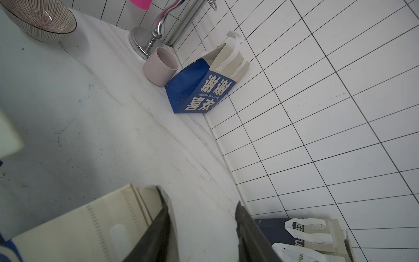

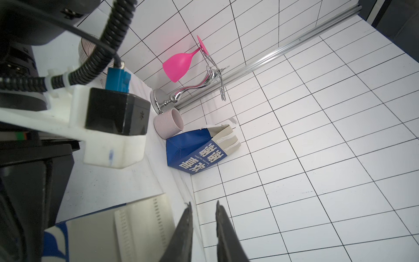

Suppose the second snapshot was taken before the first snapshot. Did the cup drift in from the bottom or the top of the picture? the bottom
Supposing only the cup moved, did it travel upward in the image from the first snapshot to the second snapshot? no
